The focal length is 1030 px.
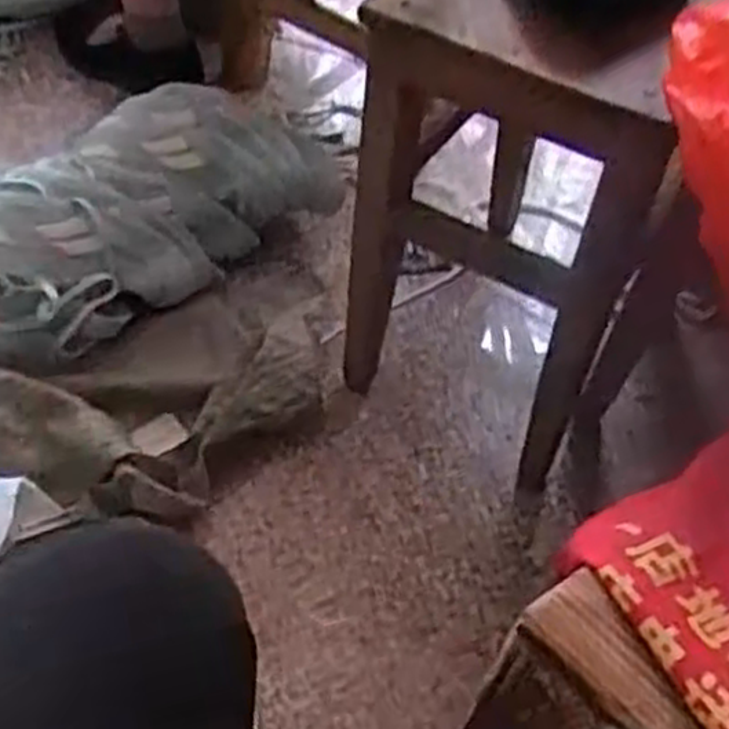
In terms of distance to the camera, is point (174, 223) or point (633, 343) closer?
point (633, 343)

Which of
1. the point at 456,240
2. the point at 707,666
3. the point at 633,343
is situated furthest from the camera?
the point at 633,343

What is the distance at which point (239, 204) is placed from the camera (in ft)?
3.43

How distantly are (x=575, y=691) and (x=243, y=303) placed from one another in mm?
724

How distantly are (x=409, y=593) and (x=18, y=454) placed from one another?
378mm

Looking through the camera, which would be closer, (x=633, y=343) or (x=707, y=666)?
(x=707, y=666)

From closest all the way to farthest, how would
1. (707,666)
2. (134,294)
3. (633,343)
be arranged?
(707,666)
(633,343)
(134,294)

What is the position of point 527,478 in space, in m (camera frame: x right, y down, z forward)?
(0.150, 0.106, 0.970)

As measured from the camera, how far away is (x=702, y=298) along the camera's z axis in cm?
107.2

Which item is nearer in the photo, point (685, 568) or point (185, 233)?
point (685, 568)

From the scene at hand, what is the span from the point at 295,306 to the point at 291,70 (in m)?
0.40

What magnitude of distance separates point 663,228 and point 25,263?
0.57 m

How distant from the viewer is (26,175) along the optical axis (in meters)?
0.98

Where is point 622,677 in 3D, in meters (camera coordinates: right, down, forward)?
(0.091, 0.110, 0.372)

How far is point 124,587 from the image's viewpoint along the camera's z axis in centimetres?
42.4

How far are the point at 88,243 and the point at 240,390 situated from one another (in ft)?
0.68

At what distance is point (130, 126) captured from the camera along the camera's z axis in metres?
1.06

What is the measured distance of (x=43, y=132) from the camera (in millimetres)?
1251

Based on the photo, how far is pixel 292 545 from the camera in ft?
3.03

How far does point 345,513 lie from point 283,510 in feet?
0.19

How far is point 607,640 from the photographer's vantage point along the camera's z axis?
1.247 feet

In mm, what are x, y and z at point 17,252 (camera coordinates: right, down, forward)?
(-331, -106, 961)

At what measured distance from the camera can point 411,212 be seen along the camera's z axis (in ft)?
2.64
